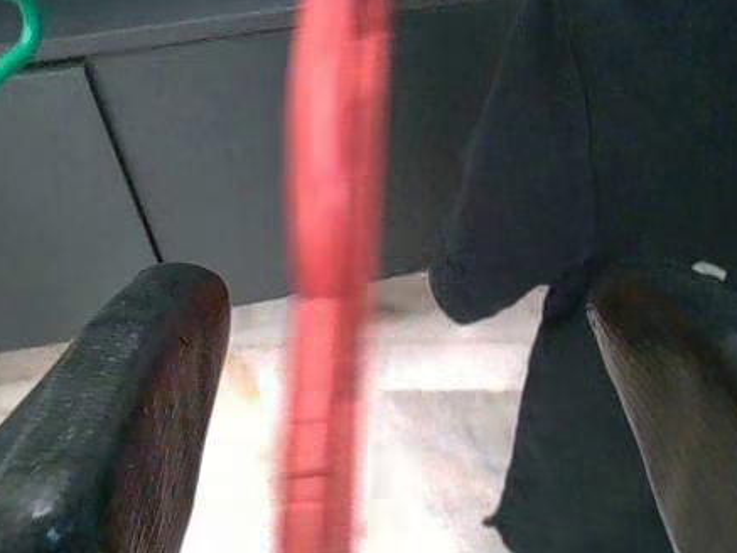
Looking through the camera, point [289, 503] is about 7.4 centimeters away.
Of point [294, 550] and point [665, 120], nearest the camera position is point [294, 550].
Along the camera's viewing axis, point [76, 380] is 6.7 centimeters out.
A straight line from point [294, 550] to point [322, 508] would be 0.5 centimeters long.
